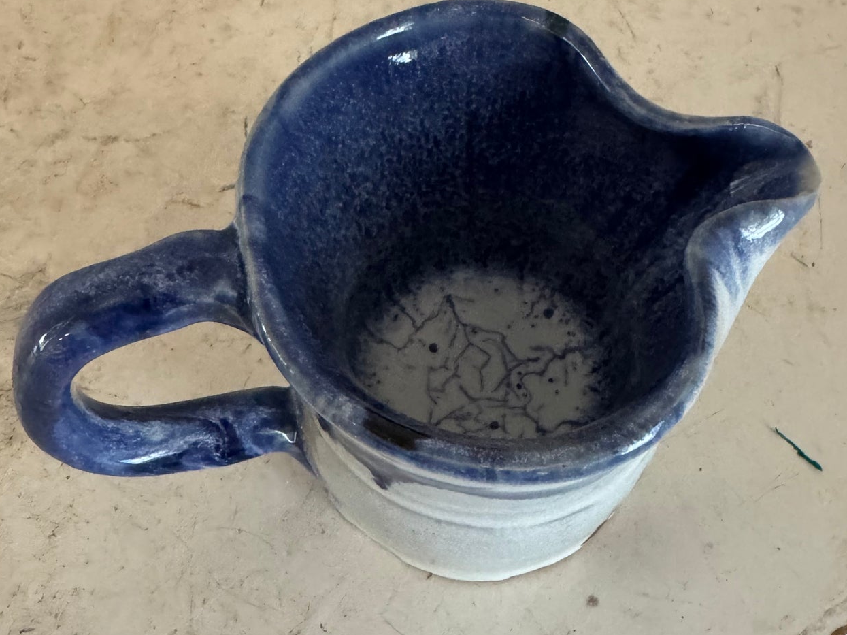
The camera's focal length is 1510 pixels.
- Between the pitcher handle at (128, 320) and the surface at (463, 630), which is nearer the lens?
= pitcher handle at (128, 320)
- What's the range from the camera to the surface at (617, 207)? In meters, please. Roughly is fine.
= 0.27
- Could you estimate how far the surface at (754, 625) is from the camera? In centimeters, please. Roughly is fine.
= 28
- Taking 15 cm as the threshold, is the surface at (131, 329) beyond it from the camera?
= yes
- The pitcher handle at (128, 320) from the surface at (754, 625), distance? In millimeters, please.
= 132
